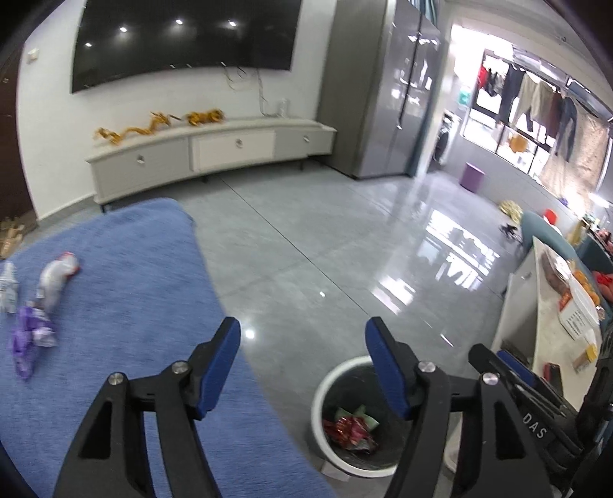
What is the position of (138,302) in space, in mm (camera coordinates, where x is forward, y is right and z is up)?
(212, -183, -50)

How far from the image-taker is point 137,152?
954 mm

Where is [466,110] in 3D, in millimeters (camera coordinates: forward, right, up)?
(2416, 2512, 2265)

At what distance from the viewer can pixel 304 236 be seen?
1.158 metres

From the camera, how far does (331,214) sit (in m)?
1.374

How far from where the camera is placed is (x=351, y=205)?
1.515 meters

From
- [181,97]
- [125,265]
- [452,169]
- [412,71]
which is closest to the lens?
[125,265]

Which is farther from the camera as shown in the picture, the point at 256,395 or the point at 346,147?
the point at 346,147

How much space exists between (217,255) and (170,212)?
0.646m

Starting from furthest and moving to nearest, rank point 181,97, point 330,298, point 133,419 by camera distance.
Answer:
point 181,97, point 330,298, point 133,419

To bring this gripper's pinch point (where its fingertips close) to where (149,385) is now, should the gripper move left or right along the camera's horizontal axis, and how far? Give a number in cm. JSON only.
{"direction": "left", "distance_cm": 5.6}

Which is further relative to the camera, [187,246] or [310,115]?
[310,115]

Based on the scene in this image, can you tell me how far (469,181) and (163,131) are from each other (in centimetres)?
362.8

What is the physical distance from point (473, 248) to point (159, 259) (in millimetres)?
1857

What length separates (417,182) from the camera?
2296 millimetres

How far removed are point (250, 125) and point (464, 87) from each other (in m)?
3.392

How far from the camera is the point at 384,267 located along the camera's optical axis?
107.5 centimetres

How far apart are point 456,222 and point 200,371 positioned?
2144 millimetres

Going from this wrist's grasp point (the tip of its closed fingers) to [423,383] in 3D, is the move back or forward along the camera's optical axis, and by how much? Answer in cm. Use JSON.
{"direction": "back", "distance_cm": 6.7}

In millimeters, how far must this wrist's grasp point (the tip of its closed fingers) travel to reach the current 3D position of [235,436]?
118

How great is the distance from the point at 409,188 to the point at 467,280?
124.6cm

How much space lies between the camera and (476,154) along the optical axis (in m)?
2.593

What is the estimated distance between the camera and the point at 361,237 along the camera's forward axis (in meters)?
1.240

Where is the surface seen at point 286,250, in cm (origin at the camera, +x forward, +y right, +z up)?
(105.7, -7.5, 3.4)

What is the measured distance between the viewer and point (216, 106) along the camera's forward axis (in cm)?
131.4

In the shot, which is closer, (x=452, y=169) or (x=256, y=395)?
(x=256, y=395)

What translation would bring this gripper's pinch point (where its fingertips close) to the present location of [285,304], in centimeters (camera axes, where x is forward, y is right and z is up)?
(70.0, -6.4, -13.1)
